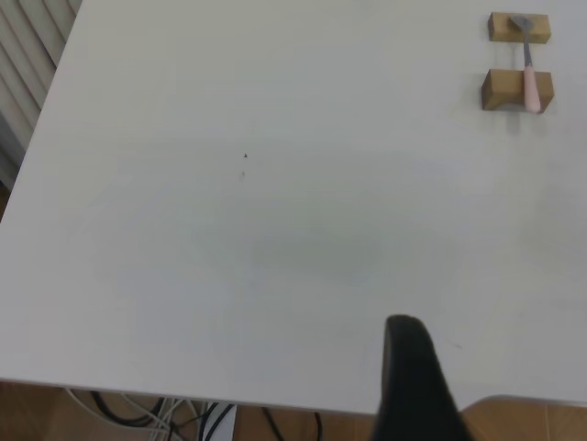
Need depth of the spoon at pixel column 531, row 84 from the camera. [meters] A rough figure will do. 0.55 m
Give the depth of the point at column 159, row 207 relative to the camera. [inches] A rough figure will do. 21 in
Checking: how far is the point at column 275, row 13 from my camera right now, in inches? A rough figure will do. 26 in
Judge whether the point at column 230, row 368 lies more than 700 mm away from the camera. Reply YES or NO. NO
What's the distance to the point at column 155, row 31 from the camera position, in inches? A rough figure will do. 25 in
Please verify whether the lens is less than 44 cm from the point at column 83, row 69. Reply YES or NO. NO
